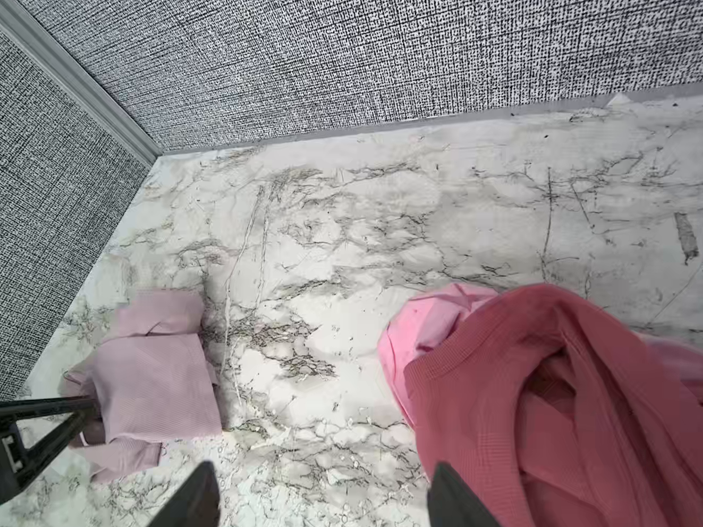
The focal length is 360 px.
Question: lateral delta fingertips to the cloth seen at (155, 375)
Measure in metres. Tell me briefly.
Answer: 0.178m left, roughly.

Question: How far is the dusty-rose garment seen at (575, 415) from where the picture was taken? Measure in metres. Tell me briefly.
Answer: Somewhere near 0.188m.

Question: Measure the sideways offset of the dusty-rose garment from the jaws. Measure in metres. Tell me briefly.
Answer: Approximately 0.133m right.

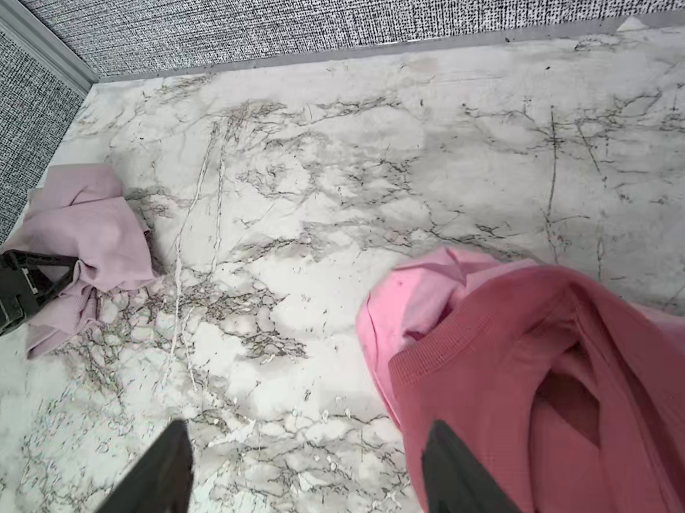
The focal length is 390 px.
Question: lateral delta fingertips to the pale cloth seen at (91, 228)
Measure in metres. Tell me briefly.
Answer: 0.247m left, roughly.

Question: How far is the pale cloth from where the picture was taken? Measure in metres. Tell me briefly.
Answer: Somewhere near 0.456m.

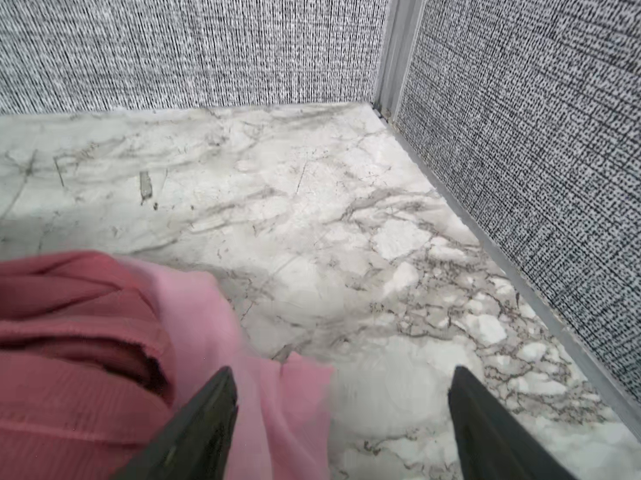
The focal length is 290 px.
Question: lateral delta fingertips to the dark rose cloth seen at (32, 328)
Measure in metres. Tell me briefly.
Answer: 0.101m left, roughly.

Question: How far is the dark rose cloth seen at (32, 328) from where the picture was taken? Measure in metres. Tell me briefly.
Answer: Somewhere near 0.095m.

